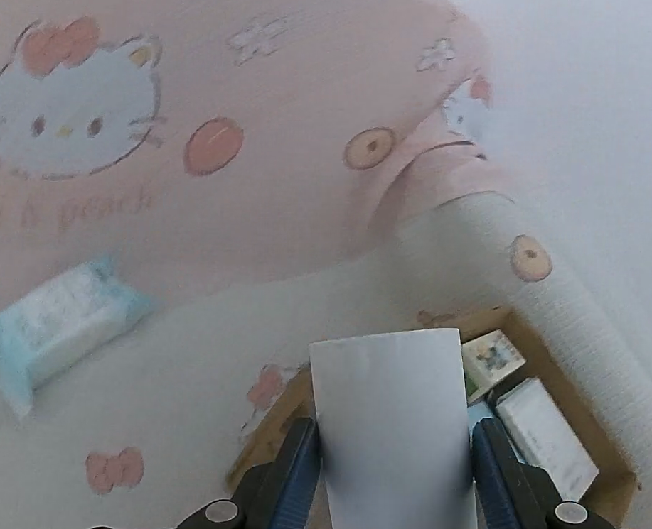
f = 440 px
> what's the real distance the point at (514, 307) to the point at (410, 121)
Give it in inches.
10.8 in
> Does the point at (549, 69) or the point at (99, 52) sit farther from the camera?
The point at (549, 69)
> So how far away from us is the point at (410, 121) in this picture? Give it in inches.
21.5 in
